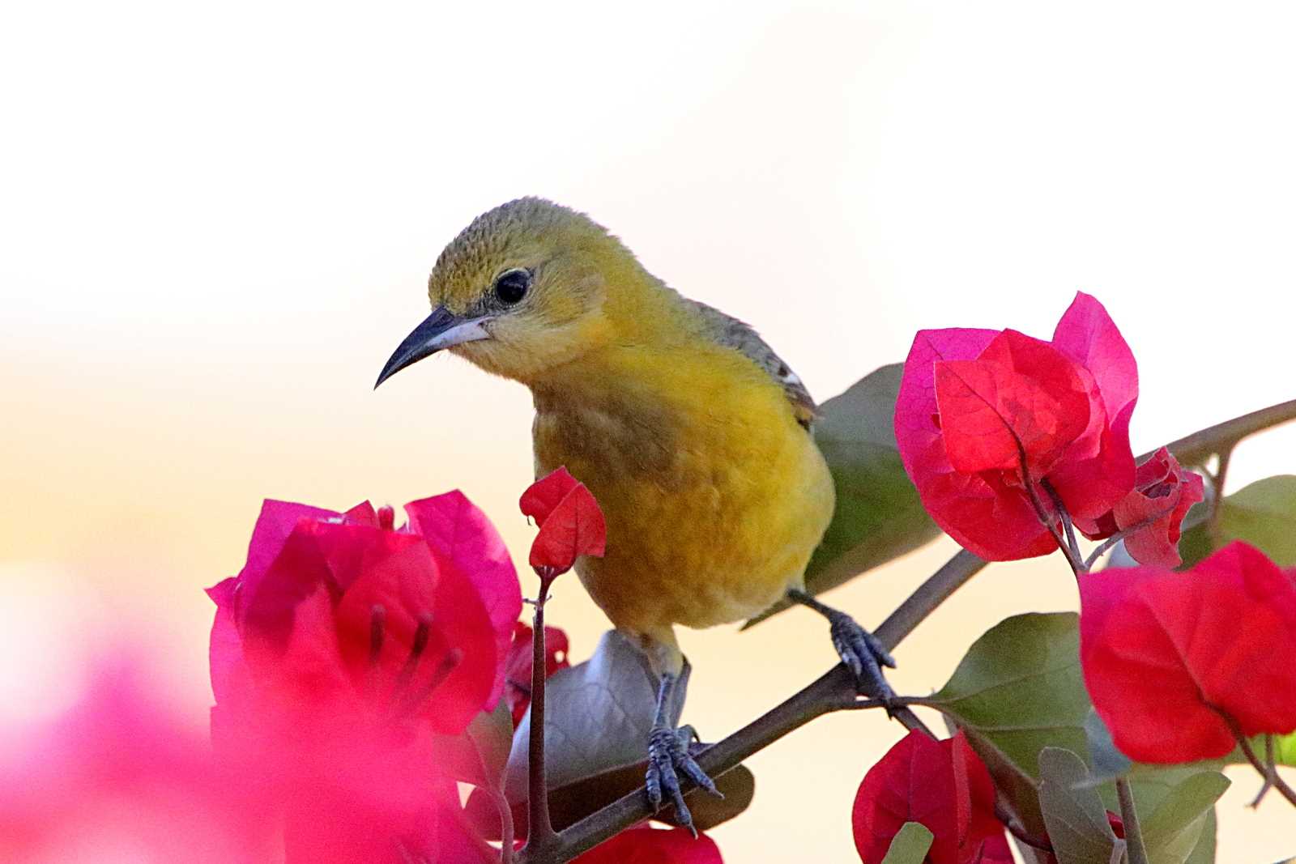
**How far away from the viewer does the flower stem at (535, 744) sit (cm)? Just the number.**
31

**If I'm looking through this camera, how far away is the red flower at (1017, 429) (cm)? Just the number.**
31

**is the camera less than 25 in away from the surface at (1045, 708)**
yes

